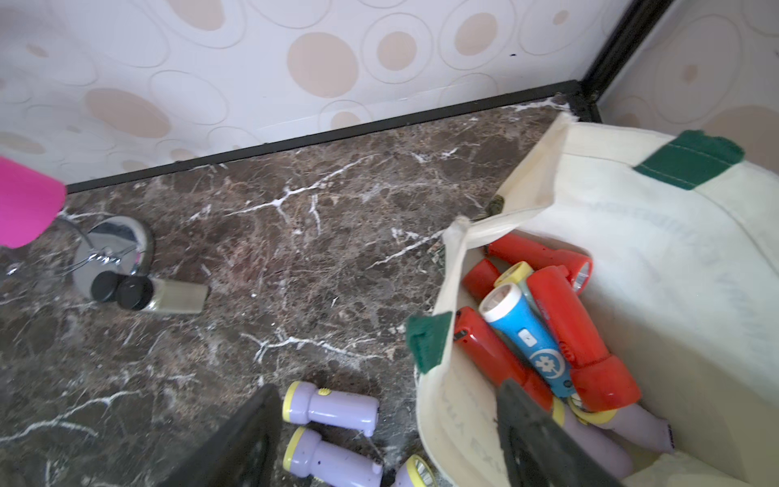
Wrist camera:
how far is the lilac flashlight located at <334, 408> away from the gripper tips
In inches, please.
11.8
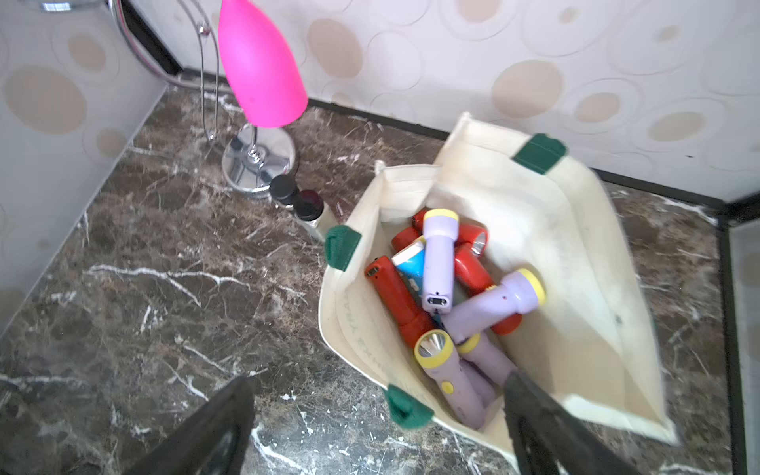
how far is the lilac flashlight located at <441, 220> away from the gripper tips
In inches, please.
10.7
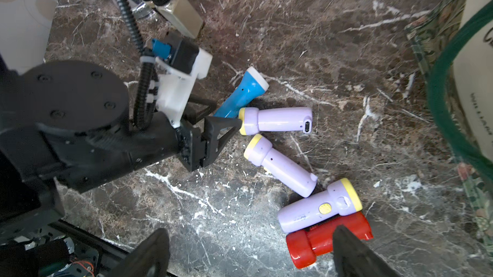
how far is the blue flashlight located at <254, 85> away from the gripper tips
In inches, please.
9.6
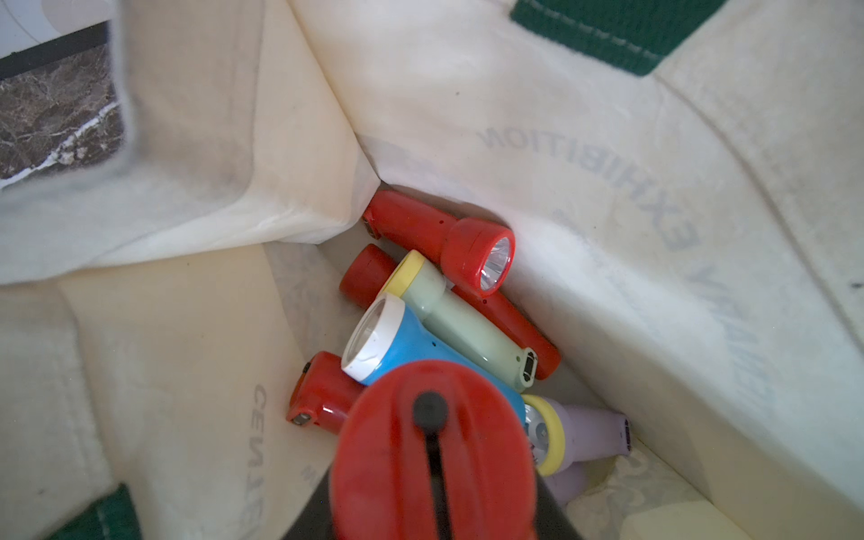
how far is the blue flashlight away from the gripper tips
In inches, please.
3.0
